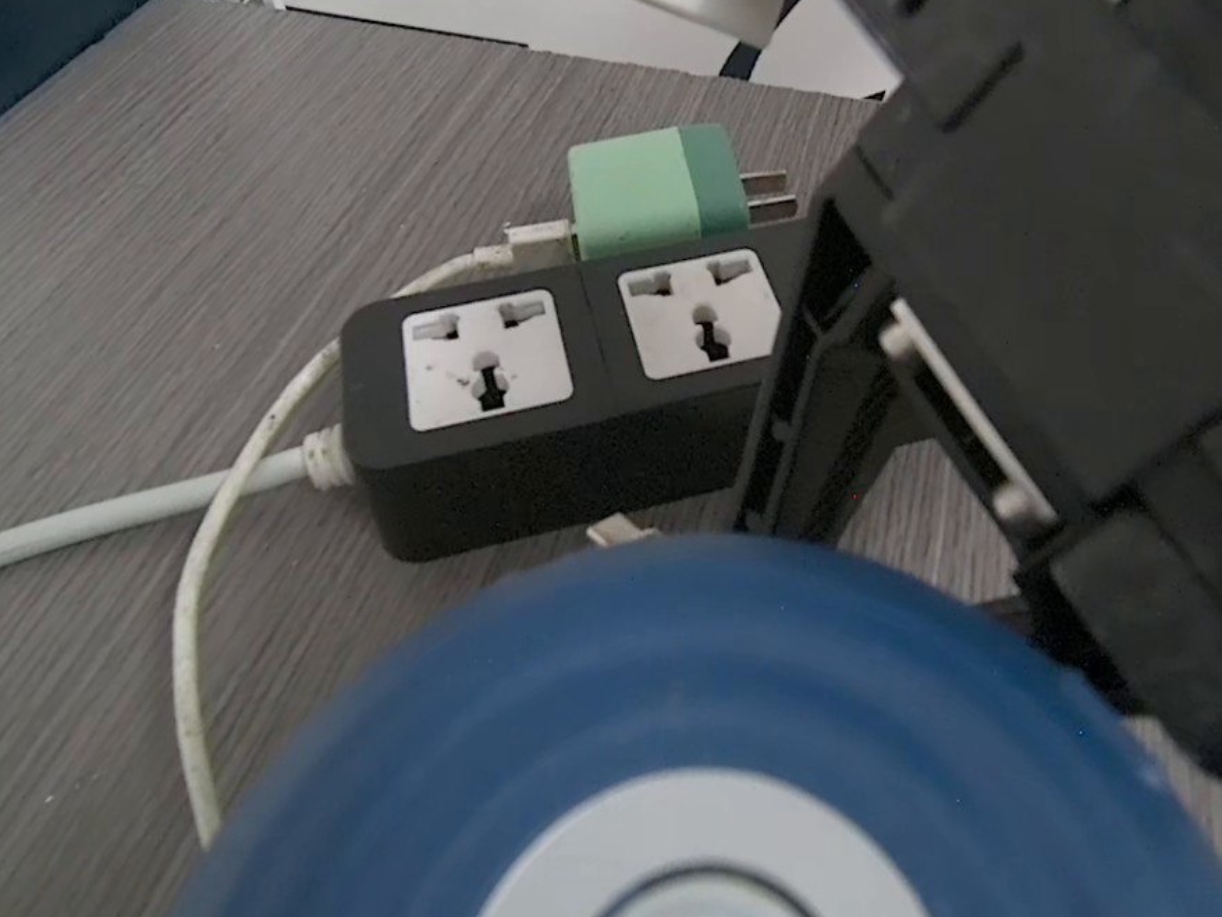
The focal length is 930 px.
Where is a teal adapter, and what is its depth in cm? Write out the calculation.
Pixel: (656, 209)
Endpoints: (572, 205), (738, 172)
Apparent size = sqrt((738 - 572)^2 + (205 - 172)^2) = 169 px
Actual size ≈ 4.6 cm
Depth = focal length * actual size / apparent size = 930 * 4.6 / 169 = 25.3 cm
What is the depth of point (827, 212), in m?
0.10
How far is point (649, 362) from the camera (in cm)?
20.4
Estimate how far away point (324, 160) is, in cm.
31.1
